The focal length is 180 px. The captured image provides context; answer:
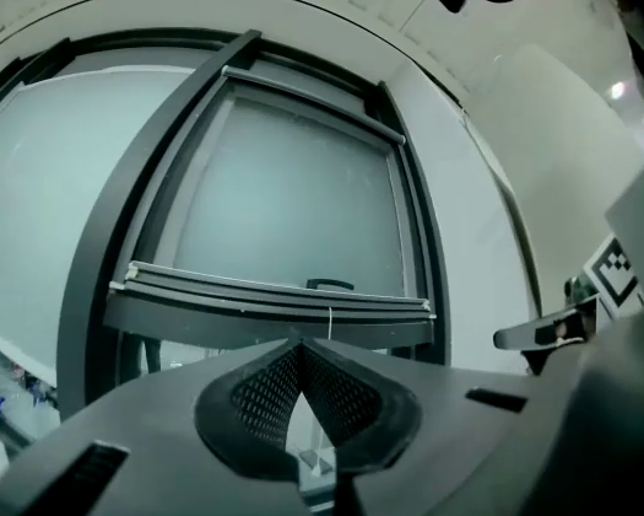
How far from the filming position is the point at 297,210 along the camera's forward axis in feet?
1.718

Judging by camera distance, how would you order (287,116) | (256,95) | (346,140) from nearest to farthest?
(256,95), (287,116), (346,140)

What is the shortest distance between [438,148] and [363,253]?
0.570 m

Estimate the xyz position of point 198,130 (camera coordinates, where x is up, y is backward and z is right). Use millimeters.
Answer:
(365, -392, -343)

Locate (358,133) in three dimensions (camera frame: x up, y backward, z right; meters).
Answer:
(0.546, -0.726, 0.174)

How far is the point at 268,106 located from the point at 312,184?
1.321ft

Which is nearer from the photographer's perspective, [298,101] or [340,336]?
[340,336]

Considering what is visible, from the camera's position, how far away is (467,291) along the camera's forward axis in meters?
0.508

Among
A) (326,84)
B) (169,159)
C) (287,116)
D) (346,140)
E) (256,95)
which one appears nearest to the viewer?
(169,159)

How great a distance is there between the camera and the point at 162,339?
244mm

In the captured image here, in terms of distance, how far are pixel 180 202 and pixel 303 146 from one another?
457mm

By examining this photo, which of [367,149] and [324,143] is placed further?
[367,149]

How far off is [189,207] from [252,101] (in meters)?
0.521

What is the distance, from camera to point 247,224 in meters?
0.446

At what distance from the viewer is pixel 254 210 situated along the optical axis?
0.463 m

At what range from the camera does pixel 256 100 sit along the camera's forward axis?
0.556 m

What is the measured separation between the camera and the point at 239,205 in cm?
44.8

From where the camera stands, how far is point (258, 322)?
33.3 cm

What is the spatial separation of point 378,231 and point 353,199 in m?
0.142

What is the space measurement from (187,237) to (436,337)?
2.532ft

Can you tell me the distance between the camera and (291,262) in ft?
1.553

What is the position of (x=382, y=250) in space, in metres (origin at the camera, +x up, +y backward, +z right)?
(0.027, -0.636, 0.208)

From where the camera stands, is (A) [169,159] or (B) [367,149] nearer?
(A) [169,159]
